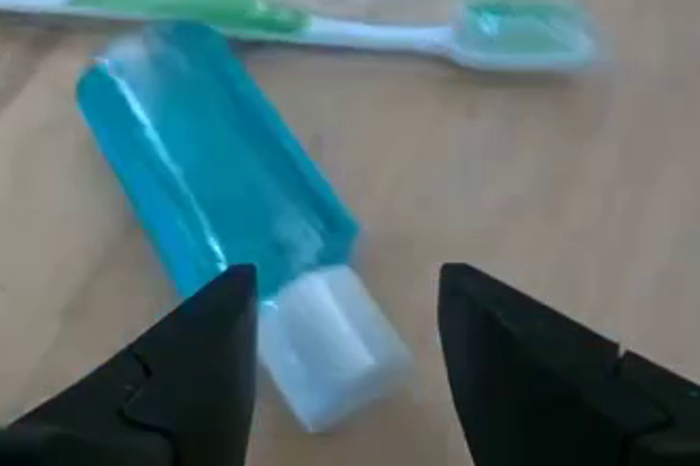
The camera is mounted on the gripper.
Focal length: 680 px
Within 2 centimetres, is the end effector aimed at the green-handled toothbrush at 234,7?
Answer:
no
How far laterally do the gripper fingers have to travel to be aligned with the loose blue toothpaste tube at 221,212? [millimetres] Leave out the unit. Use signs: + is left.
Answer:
+22
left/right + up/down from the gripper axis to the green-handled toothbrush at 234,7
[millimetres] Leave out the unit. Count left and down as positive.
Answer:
(+23, -34)
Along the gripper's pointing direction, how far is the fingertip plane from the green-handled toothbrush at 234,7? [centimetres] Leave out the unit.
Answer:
7.9
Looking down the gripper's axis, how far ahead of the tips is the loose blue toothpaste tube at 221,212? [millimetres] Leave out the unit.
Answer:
22
